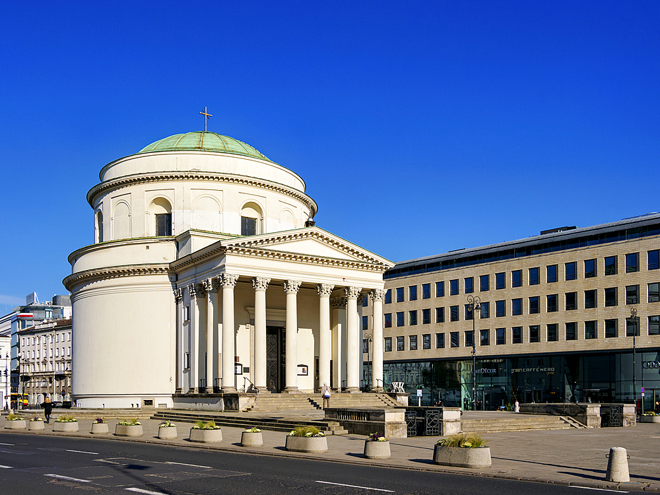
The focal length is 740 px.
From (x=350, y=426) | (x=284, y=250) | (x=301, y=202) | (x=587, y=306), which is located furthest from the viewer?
(x=587, y=306)

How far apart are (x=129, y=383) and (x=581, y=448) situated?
35.3 metres

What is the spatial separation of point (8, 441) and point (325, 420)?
43.6ft

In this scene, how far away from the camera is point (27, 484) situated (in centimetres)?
1639

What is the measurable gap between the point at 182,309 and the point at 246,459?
30703 mm

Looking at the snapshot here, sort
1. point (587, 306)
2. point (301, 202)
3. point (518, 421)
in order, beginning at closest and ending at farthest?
point (518, 421) → point (301, 202) → point (587, 306)

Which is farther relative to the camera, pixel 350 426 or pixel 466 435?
pixel 350 426

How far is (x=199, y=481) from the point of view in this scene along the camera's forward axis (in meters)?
17.0

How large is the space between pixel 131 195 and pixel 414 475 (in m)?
43.2

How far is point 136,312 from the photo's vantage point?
53250mm

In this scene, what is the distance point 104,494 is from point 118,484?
1.52m

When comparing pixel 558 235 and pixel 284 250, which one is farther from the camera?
pixel 558 235

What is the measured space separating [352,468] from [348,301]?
30904 mm

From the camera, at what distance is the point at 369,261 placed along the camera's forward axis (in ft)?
170

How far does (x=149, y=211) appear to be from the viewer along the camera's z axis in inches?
2221

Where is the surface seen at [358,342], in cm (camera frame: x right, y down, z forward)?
(199, 661, 5153)

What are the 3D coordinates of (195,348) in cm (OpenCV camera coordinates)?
(-887, 665, 4909)

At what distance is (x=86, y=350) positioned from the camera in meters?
55.5

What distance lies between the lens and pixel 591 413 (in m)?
40.5

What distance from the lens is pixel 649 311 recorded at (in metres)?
68.6

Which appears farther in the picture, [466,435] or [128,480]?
[466,435]

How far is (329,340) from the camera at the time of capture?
4856 cm

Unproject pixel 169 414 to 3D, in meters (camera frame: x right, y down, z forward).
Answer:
(-9.52, 9.87, 44.03)
